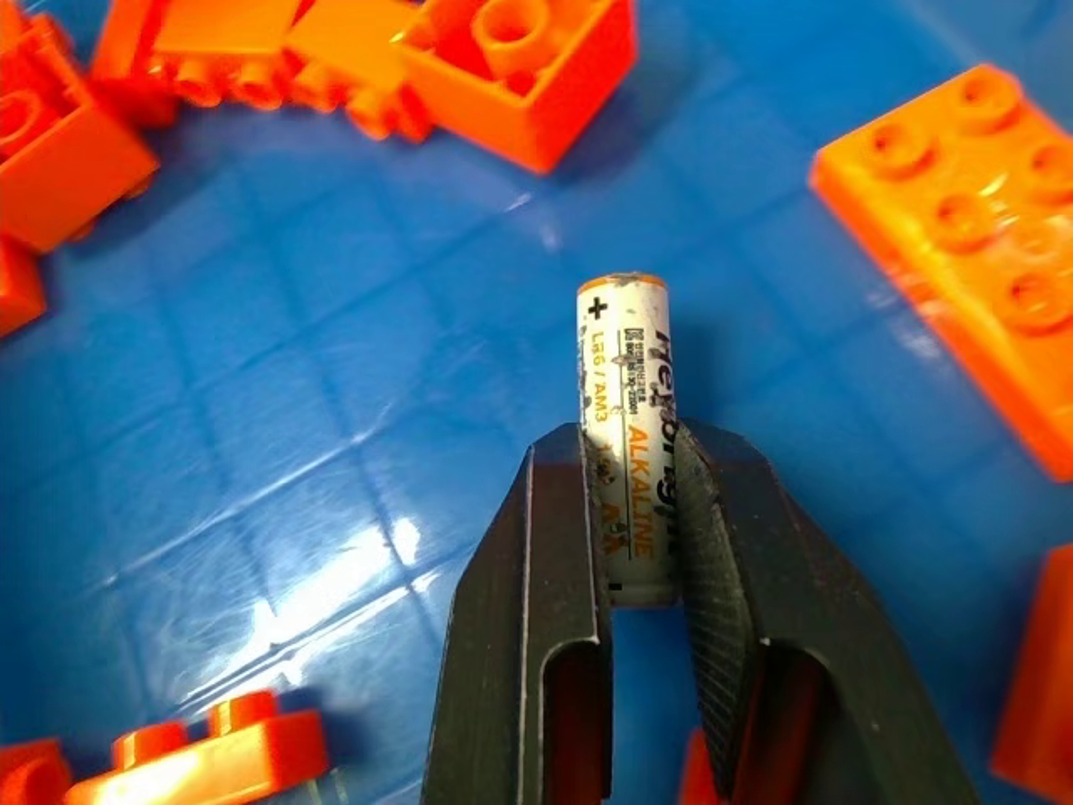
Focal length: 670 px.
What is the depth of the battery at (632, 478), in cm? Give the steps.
Real size ≈ 4.9 cm
Edges: (620, 273), (641, 607)
Apparent size = √((641 - 620)² + (607 - 273)²) = 335 px
Depth = focal length · real size / apparent size = 670 · 4.9 / 335 = 9.8 cm
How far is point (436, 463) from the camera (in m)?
0.12
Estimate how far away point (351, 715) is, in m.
0.11
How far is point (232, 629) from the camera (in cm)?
11.5
